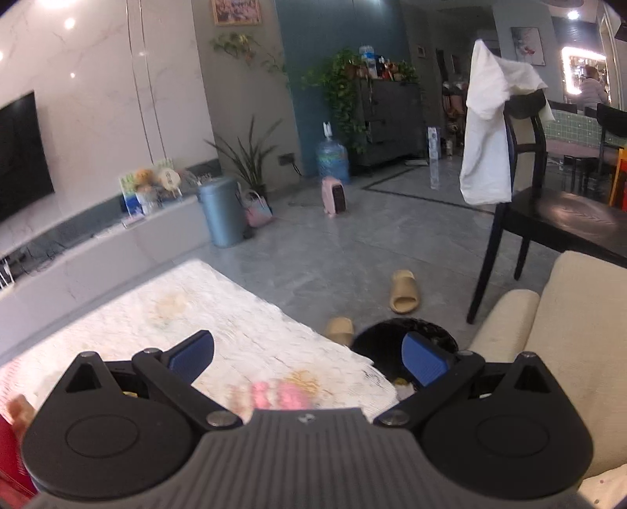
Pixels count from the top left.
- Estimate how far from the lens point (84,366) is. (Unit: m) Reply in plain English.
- Roughly 0.06 metres from the viewpoint.
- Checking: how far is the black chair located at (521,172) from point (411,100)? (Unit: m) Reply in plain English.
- It's about 2.54 metres.
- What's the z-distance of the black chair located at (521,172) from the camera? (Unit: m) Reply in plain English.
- The camera is 0.79 metres from the black chair located at (521,172).
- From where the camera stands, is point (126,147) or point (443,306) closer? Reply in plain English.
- That's point (443,306).
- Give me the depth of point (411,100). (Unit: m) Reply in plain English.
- That's 2.79 metres.
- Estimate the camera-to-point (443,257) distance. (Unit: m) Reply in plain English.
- The camera is 1.28 metres from point (443,257).
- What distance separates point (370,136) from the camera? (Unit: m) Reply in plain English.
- 2.50 metres, roughly.
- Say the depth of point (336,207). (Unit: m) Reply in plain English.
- Depth: 1.82 metres.
